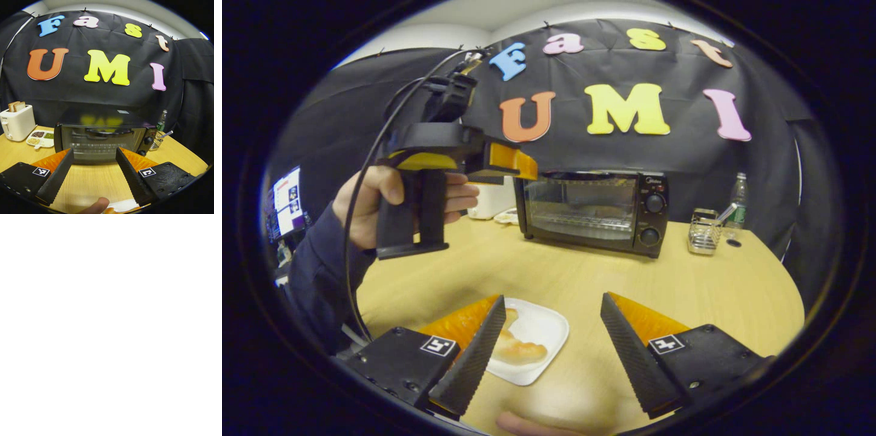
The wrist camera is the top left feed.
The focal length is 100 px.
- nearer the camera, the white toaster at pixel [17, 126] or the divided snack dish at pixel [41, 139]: white toaster
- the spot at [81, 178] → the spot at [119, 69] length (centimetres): 73.5
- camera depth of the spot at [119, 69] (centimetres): 65.1
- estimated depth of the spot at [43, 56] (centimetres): 46.9
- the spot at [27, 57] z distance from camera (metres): 0.409
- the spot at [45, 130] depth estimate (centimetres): 42.2
